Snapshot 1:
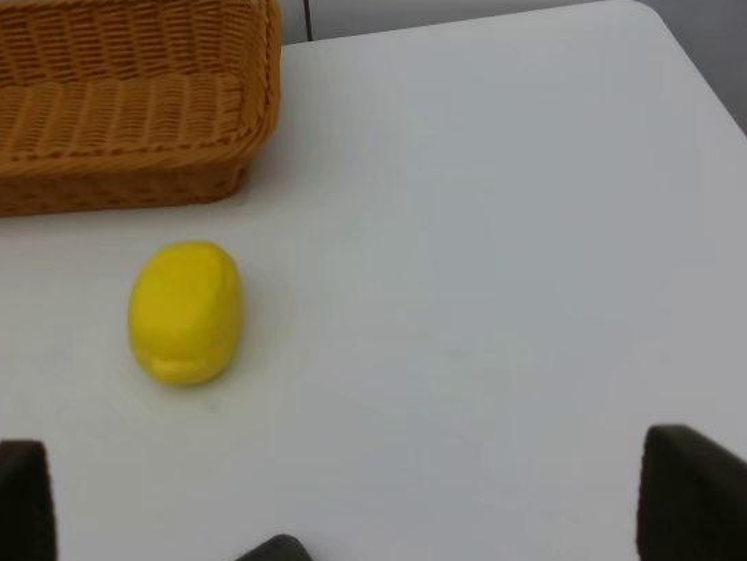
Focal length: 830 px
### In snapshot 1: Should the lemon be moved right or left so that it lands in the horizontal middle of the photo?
right

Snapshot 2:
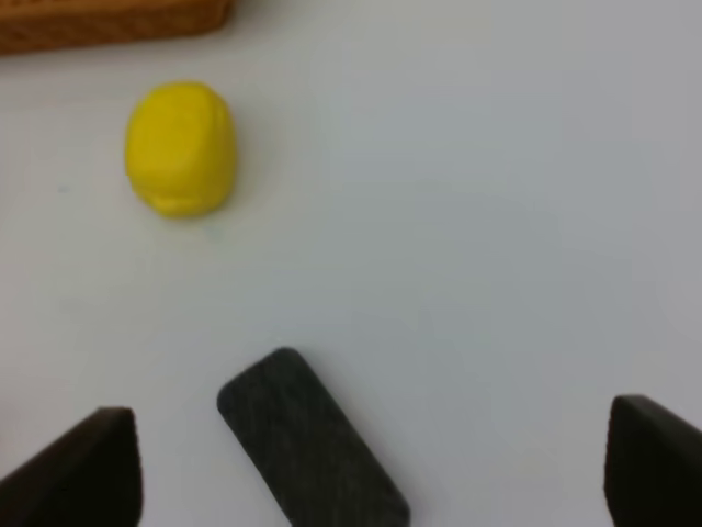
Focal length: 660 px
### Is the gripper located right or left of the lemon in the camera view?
right

